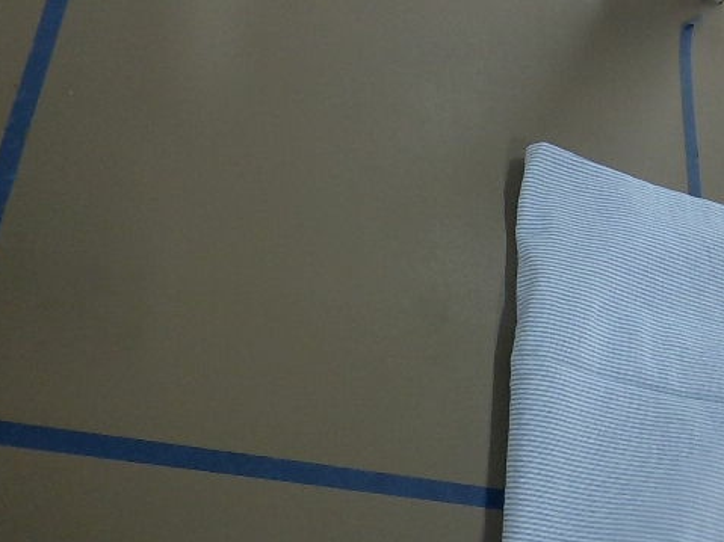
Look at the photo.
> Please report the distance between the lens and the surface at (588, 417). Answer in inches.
It's about 14.5 in away.
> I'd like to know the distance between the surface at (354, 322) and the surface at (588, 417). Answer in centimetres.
Around 13.4 cm, point to point.
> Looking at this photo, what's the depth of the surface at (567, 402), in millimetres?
Close to 365 mm.
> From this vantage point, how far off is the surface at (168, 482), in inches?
About 11.9 in.
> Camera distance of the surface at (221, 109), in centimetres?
Estimated at 36.9 cm.
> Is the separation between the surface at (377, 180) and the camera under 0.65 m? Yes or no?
yes
